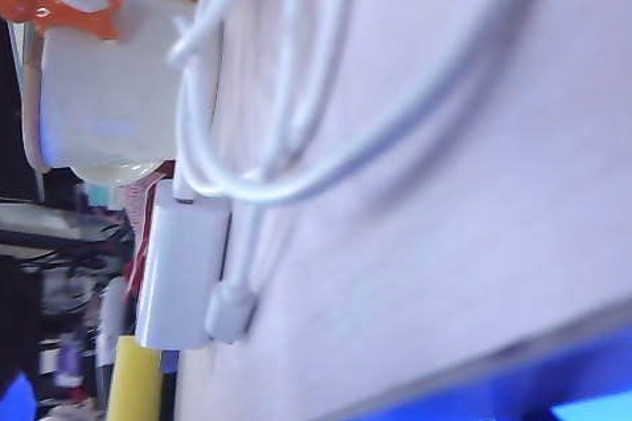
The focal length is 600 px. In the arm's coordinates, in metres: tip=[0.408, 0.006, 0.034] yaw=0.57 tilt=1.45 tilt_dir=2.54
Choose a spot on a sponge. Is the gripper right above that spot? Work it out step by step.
Sponge: at (131, 400)
Spot straight below the gripper: (317, 374)
Offset right in the image: about -0.241 m
Offset up in the image: about 0.036 m, after correcting for the viewing angle (in raw pixels, the point is below the landing spot)
Image right, in the arm's axes = (cos(yaw), sin(yaw)) = (cos(0.57), sin(0.57)) = (0.842, 0.540)
Image up, in the arm's axes = (-sin(yaw), cos(yaw)) = (-0.540, 0.842)
Move = offset right * image right + offset up * image up = -0.241 * (0.842, 0.540) + 0.036 * (-0.540, 0.842) = (-0.222, -0.100) m
Target = tip + move = (0.408, 0.006) + (-0.222, -0.100) = (0.186, -0.094) m
Length of the move = sqrt((-0.222)^2 + (-0.100)^2) = 0.243 m
Lined up (within 0.02 m)? 0.243 >= 0.02, so no
